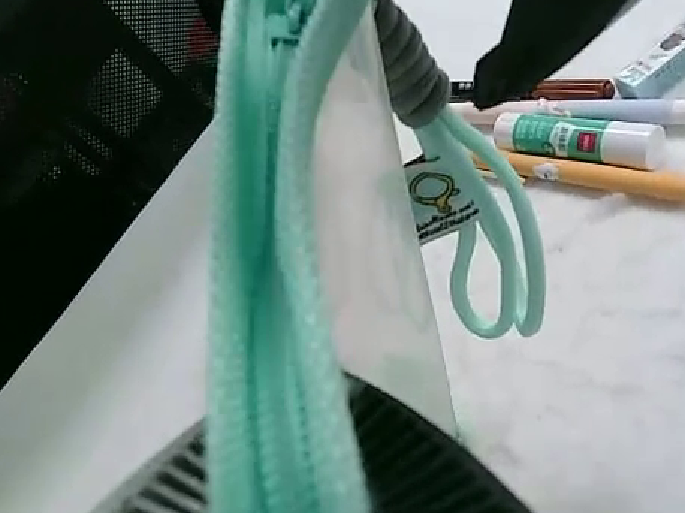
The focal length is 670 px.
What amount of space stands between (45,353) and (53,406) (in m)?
0.056

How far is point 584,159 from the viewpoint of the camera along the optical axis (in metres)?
0.306

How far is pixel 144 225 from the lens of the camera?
0.520m

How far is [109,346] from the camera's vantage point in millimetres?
469

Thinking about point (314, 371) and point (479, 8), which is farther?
point (479, 8)

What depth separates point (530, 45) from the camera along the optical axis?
14.5 centimetres

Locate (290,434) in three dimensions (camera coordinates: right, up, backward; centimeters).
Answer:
(-0.9, -3.1, -11.8)

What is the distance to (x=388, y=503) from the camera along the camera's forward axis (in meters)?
0.123

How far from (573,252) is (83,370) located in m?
0.344

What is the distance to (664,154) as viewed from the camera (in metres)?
0.292

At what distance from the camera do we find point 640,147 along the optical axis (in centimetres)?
28.6

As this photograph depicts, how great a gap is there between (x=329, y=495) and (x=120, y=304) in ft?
1.331

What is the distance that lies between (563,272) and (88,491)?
0.303m

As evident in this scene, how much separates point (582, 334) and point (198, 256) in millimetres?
270

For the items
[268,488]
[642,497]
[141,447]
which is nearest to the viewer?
[268,488]

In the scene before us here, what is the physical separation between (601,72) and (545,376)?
0.159m

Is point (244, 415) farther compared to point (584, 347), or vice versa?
point (584, 347)

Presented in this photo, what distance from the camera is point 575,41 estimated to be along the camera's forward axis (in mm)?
134

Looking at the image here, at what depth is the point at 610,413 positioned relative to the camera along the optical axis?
0.248m

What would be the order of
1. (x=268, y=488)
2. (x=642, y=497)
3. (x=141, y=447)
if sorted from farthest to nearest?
(x=141, y=447)
(x=642, y=497)
(x=268, y=488)

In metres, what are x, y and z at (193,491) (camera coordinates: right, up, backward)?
(-0.029, -0.045, -0.131)

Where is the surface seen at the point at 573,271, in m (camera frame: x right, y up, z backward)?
(0.099, -0.006, -0.288)
